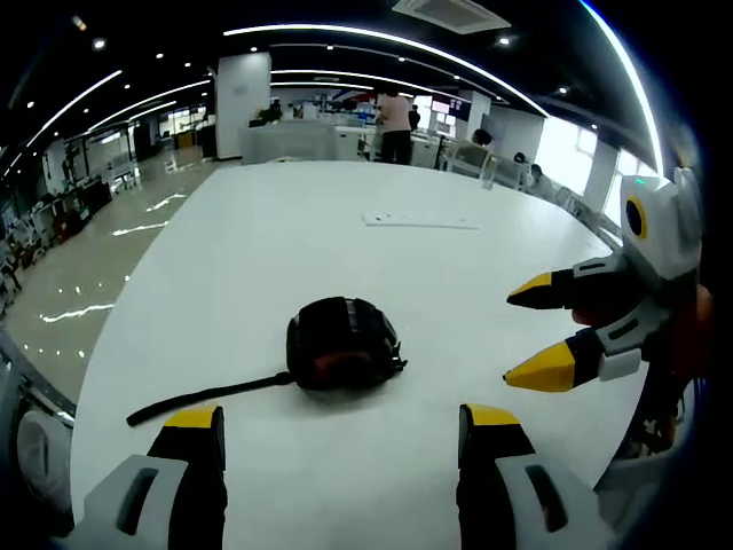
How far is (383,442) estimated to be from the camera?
0.588 ft

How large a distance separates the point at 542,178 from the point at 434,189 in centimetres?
406.4

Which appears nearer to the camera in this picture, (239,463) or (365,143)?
(239,463)

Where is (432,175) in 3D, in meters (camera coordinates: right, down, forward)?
(0.344, -0.494, 0.917)

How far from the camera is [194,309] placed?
26.5 cm

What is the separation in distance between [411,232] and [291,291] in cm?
28.2

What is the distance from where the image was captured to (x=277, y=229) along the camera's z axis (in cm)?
42.6

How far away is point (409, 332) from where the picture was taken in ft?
0.90

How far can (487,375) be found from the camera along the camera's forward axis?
0.771 feet

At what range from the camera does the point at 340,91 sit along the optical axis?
14.950 ft

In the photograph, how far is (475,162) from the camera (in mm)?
2500

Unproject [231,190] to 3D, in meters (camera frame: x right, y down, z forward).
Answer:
(-0.339, -0.283, 0.584)

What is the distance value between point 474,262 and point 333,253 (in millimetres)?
261

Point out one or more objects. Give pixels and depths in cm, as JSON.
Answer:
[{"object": "tape measure", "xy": [341, 343], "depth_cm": 16.7}]

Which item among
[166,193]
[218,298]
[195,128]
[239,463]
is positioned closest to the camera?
[239,463]

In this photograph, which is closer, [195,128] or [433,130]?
[433,130]

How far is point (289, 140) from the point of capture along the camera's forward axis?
0.90 m

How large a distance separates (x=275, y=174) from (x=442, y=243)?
584mm
